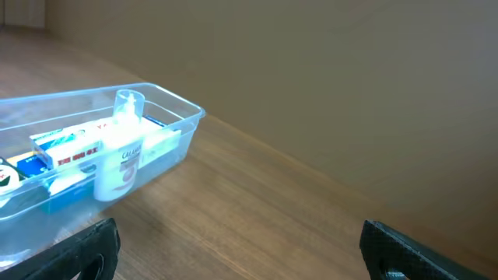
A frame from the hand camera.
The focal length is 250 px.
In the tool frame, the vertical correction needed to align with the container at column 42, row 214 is 9 cm down.
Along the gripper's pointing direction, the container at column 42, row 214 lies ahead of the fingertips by 11 cm.
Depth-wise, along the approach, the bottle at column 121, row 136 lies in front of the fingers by 20 cm.
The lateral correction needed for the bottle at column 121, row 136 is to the left.
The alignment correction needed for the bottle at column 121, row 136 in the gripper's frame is 15 cm left and 5 cm down.
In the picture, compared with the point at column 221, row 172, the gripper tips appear lower.
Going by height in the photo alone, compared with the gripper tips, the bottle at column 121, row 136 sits higher.
